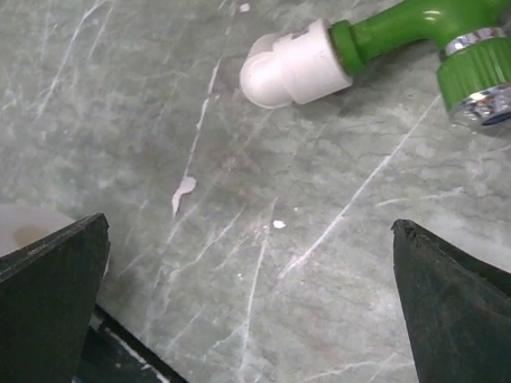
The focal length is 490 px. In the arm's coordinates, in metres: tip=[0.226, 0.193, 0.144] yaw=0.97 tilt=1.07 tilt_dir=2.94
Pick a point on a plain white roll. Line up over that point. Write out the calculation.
Plain white roll: at (3, 229)
Going straight down, the gripper lands at: (403, 215)
Offset right in the picture: about -0.287 m
Offset up in the picture: about -0.014 m
Picture right, in the arm's axes = (cos(yaw), sin(yaw)) = (cos(0.97), sin(0.97)) = (0.565, 0.825)
Picture up, in the arm's axes = (-sin(yaw), cos(yaw)) = (-0.825, 0.565)
Move = offset right * picture right + offset up * picture up = -0.287 * (0.565, 0.825) + (-0.014) * (-0.825, 0.565) = (-0.151, -0.245) m
Target = tip + move = (0.226, 0.193) + (-0.151, -0.245) = (0.075, -0.052) m
Length of the move = sqrt((-0.151)^2 + (-0.245)^2) = 0.288 m
Lined up to begin with (within 0.02 m)? 0.288 >= 0.02, so no
